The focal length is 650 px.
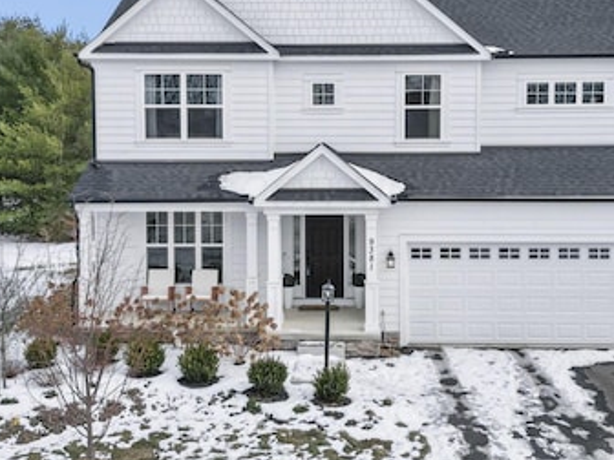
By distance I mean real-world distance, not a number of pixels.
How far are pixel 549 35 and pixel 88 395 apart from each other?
12817 millimetres

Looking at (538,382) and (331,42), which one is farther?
(331,42)

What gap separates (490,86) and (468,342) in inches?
226

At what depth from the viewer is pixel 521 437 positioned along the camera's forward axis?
9117 millimetres

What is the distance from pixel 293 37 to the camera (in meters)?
14.4

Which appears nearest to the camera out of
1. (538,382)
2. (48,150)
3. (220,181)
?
(538,382)

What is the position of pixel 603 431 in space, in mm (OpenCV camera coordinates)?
(4254, 2873, 9339)

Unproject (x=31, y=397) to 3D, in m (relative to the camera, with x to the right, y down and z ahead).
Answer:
(-4.23, 2.55, 10.22)

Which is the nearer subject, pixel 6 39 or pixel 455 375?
pixel 455 375

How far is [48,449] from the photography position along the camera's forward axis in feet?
29.0

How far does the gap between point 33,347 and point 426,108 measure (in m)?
9.32

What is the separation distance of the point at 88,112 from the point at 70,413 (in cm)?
2268

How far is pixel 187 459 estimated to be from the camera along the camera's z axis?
27.9 ft

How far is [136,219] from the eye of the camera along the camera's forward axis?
13.9 meters

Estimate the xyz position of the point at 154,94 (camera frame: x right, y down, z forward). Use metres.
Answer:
(-3.33, -3.00, 14.06)

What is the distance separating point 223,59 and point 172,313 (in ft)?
17.8

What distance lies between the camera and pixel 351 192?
1269 centimetres

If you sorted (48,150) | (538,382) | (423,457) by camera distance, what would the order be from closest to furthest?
1. (423,457)
2. (538,382)
3. (48,150)

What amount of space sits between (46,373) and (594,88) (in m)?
12.7

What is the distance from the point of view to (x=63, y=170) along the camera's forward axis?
1042 inches

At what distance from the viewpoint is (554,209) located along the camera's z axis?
511 inches

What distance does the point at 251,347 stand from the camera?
1239 cm

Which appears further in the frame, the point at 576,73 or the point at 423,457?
the point at 576,73
